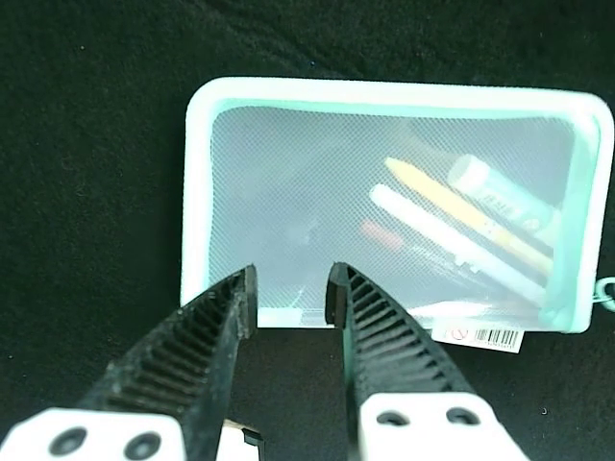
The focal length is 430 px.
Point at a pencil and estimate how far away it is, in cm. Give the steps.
Location: (408, 175)
Opposite edges: (385, 160), (552, 268)
Apparent size = √((552 - 385)² + (268 - 160)²) = 199 px
True size ≈ 10.3 cm
Distance from the camera = focal length · true size / apparent size = 430 · 10.3 / 199 = 22.3 cm
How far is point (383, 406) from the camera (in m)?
0.079
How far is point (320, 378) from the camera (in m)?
0.248
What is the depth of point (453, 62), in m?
0.248
